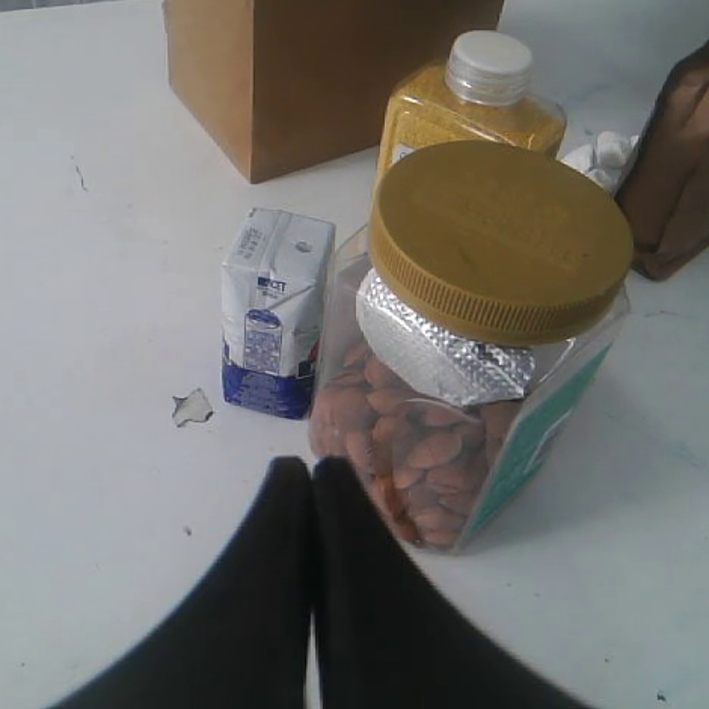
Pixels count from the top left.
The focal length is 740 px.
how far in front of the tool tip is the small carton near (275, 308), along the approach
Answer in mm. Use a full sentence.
The along-axis distance from the fingertips to the small carton near (275, 308) works out to 206 mm.

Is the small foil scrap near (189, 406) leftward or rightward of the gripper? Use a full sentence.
Measured against the claw, the small foil scrap near (189, 406) lies left.

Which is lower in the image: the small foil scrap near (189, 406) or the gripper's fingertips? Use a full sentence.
In the image, the gripper's fingertips appear lower than the small foil scrap near (189, 406).

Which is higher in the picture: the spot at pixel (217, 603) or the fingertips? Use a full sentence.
In the picture, the fingertips appear higher than the spot at pixel (217, 603).

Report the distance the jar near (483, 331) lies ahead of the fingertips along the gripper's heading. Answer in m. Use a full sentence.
Moving straight along its axis, the tool tip reaches the level of the jar near (483, 331) after 0.126 m.

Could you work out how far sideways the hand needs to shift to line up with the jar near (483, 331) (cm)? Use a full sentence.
The TCP must translate sideways to align with the jar near (483, 331), by 5.8 cm to the right.

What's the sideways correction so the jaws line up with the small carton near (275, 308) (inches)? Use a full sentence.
Relative to the jaws, the side-to-side position of the small carton near (275, 308) is 0.5 in to the left.

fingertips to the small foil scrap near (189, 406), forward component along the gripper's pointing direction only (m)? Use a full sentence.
The along-axis distance from the fingertips to the small foil scrap near (189, 406) works out to 0.242 m.

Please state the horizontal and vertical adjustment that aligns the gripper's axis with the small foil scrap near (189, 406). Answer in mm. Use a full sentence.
To line the gripper up with the small foil scrap near (189, 406) in its own frame, it should move 60 mm to the left and 108 mm down.

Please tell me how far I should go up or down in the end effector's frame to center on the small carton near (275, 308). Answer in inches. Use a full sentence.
For the arm to point straight at the small carton near (275, 308), its up/down shift in the end effector's frame is 1.6 in down.

